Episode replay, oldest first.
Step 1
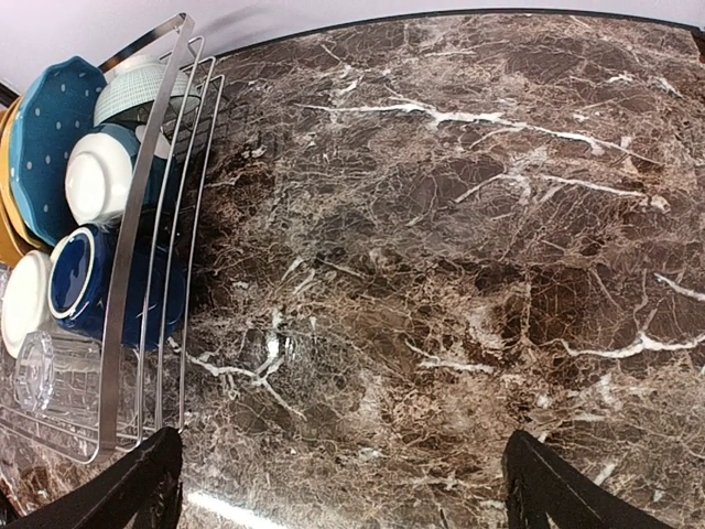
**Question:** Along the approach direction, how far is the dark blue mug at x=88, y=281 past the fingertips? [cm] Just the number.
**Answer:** 12

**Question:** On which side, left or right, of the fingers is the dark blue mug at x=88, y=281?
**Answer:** left

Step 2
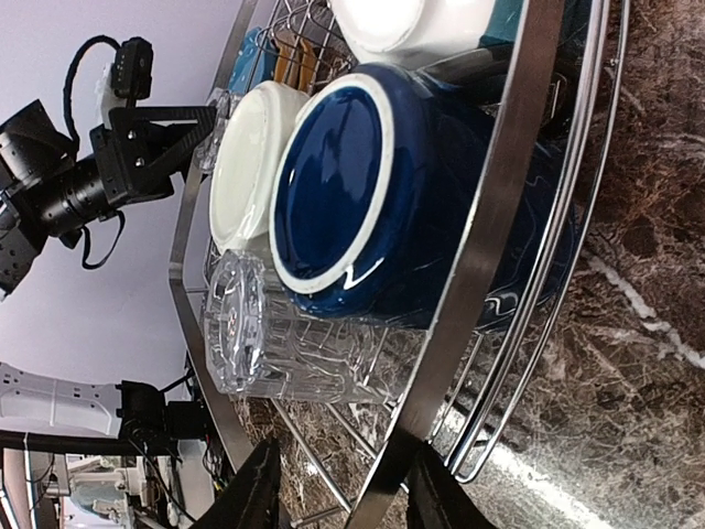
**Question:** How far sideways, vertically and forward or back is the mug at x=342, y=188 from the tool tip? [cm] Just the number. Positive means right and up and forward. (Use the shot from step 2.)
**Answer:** +0, +6, +4

